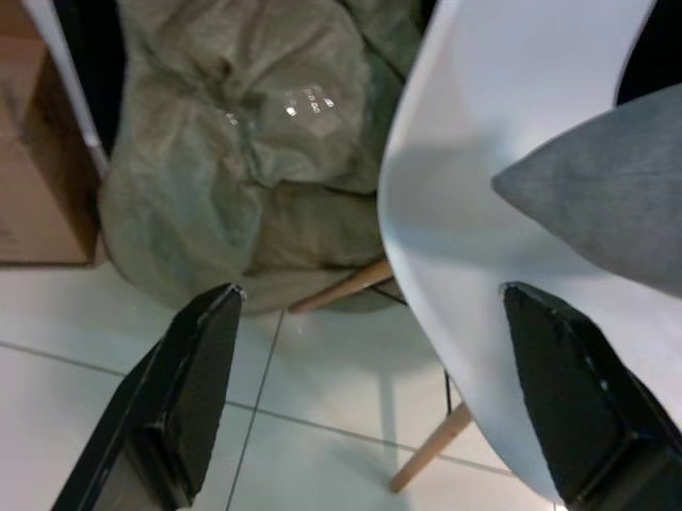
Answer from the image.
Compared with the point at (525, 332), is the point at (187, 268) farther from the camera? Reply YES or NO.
YES
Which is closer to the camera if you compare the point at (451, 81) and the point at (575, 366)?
point at (575, 366)
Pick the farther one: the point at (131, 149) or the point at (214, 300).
point at (131, 149)
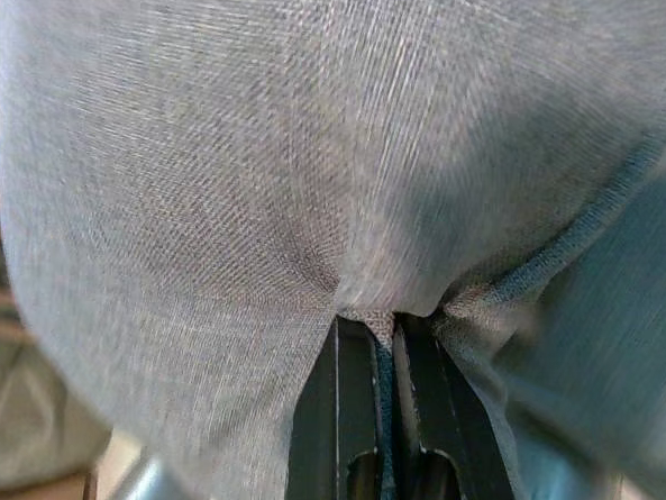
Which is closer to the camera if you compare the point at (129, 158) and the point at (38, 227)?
point at (129, 158)
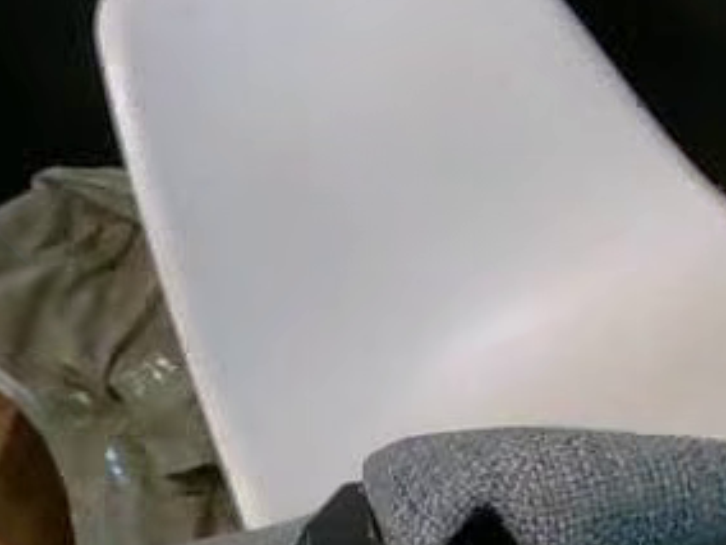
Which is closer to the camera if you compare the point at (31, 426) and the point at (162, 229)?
point at (162, 229)
